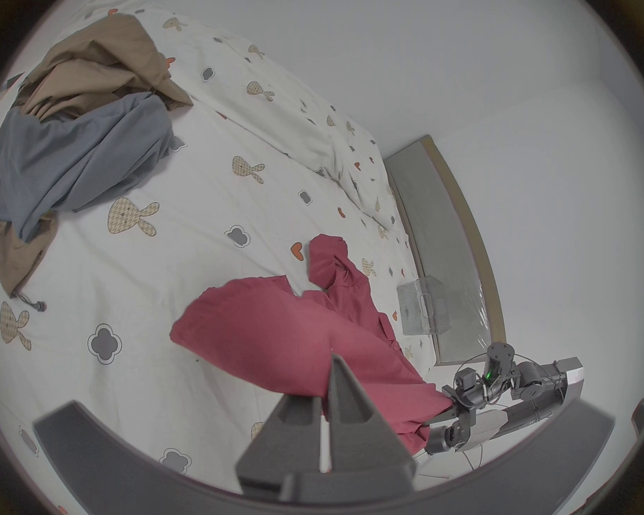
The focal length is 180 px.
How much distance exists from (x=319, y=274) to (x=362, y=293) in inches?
4.63

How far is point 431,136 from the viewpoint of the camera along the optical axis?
1069 millimetres

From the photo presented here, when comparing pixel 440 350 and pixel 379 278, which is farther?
pixel 440 350

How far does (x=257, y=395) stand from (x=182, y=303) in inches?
7.16

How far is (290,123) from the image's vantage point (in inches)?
17.66

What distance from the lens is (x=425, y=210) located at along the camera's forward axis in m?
1.048

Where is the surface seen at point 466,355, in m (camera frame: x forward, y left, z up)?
(0.762, -0.804, -0.543)

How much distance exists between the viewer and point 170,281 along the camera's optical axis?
0.684 ft

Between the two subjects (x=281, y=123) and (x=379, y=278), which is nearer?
(x=281, y=123)

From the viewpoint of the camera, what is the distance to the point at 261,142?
43.1cm

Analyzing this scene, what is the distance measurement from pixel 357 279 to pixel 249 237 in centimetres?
24.7

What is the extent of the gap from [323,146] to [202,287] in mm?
512

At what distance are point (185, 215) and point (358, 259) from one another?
47.8cm

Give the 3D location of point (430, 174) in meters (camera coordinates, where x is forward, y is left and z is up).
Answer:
(1.036, -0.716, 0.548)

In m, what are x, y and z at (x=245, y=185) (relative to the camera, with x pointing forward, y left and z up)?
(0.353, 0.161, 0.153)

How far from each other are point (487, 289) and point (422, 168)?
87.3cm

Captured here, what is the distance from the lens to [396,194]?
1.210 metres

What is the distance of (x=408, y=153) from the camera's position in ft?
3.791

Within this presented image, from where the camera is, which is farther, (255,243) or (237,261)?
(255,243)

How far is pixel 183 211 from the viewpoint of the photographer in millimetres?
246

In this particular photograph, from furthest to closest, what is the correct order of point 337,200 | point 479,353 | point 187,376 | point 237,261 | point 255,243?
1. point 479,353
2. point 337,200
3. point 255,243
4. point 237,261
5. point 187,376

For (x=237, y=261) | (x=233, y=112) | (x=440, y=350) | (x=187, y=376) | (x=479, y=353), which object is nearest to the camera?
(x=187, y=376)

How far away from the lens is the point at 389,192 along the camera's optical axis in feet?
2.841
